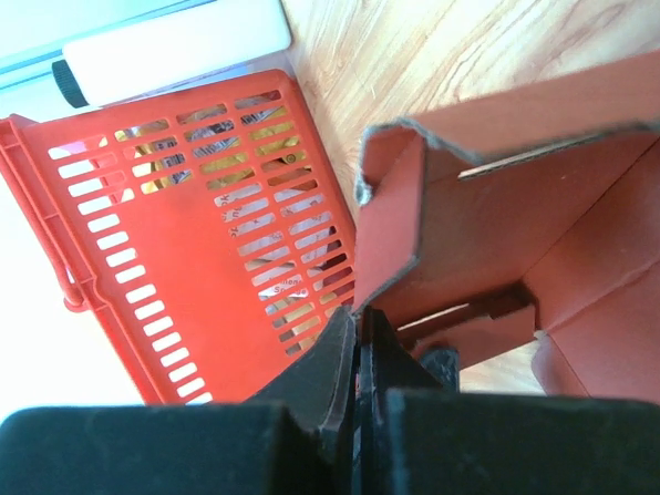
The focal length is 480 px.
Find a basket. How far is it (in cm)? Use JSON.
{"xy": [175, 188], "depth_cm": 39.6}
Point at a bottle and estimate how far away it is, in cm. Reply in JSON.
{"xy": [217, 41], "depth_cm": 36.0}
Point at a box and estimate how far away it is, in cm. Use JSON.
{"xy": [596, 209], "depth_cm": 14.5}
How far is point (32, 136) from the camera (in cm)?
35.7
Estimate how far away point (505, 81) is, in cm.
16.3
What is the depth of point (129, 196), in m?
0.387
